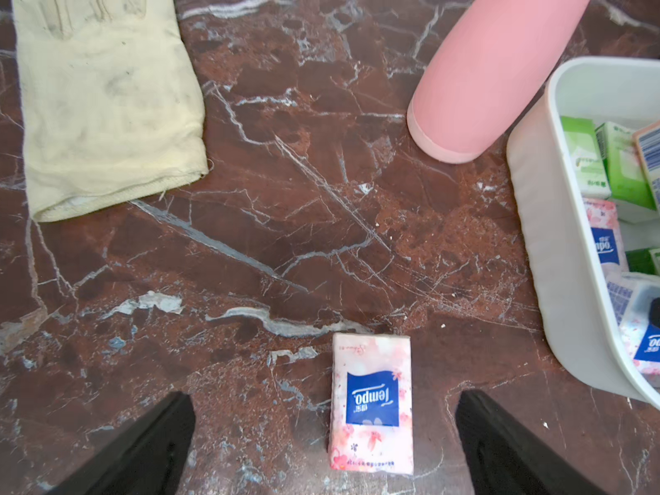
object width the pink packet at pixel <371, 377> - 5.0 centimetres
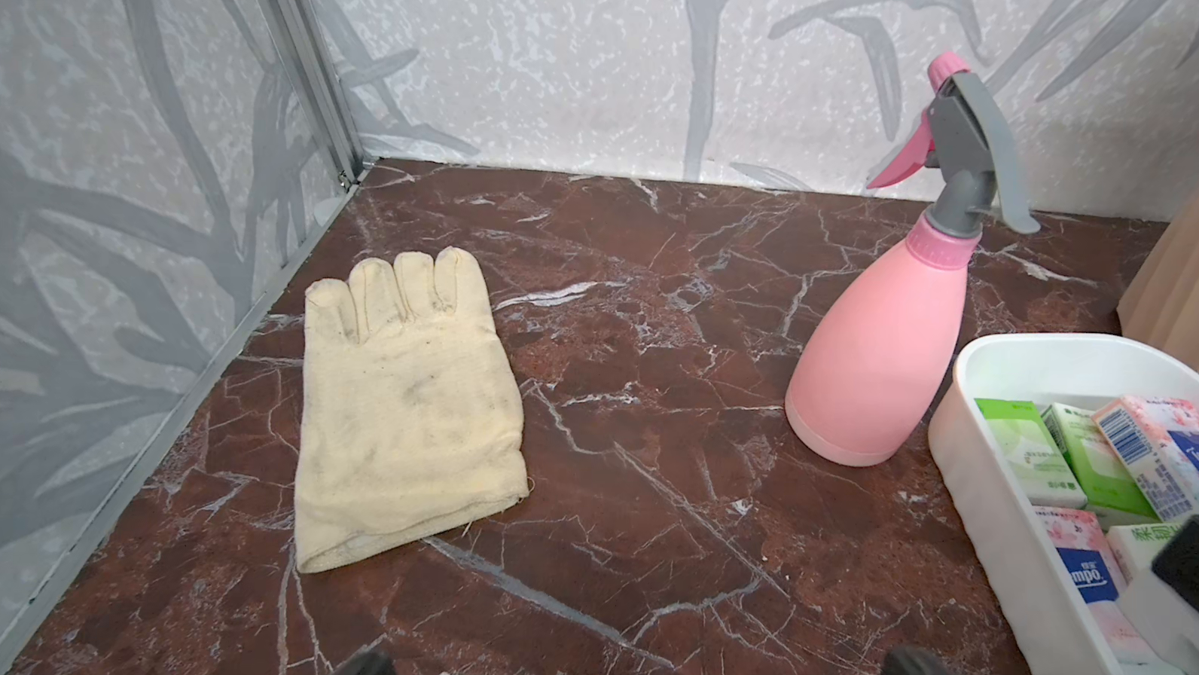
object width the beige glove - 14.2 centimetres
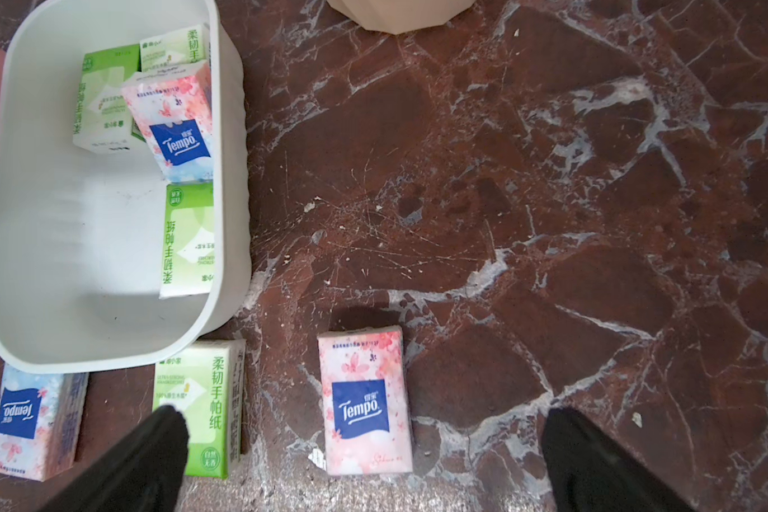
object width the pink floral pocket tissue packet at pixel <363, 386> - 5.0 centimetres
